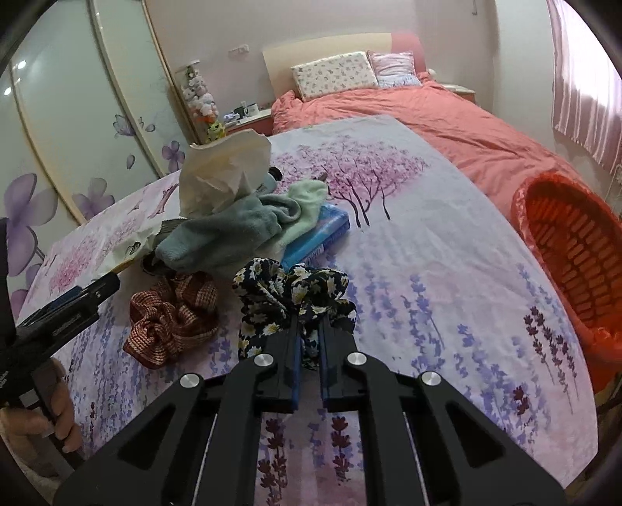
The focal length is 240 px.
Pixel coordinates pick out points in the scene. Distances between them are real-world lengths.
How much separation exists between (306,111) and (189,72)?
121.2 cm

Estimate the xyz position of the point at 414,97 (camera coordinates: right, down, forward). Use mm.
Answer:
(737, -1101, 1328)

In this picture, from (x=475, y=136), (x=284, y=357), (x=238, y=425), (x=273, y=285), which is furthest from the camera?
(x=475, y=136)

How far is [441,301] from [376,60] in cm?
227.1

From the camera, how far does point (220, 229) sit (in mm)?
150

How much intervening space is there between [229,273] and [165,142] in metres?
1.925

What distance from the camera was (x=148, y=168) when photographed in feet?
4.253

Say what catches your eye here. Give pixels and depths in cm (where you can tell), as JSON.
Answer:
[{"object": "red plastic basket", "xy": [571, 249]}, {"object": "red-brown scrunchie", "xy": [171, 315], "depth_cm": 14.2}, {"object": "sock", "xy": [229, 233], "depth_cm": 15.1}, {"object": "dark floral scrunchie", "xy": [295, 296], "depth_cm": 11.0}, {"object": "blue packet", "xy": [318, 237], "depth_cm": 17.8}, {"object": "pink cover", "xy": [447, 116], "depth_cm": 102.5}]

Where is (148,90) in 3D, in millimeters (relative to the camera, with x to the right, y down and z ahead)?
(-1265, -1264, 1215)

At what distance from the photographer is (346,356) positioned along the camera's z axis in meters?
0.075

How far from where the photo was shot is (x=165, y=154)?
1.475 m

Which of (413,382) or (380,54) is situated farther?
(380,54)

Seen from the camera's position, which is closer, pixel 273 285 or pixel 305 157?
pixel 273 285

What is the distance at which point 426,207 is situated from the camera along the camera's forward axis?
0.656ft

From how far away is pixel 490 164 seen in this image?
64.4cm

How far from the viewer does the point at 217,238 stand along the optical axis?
0.151m

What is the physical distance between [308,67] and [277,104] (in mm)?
429

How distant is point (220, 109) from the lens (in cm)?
186.2
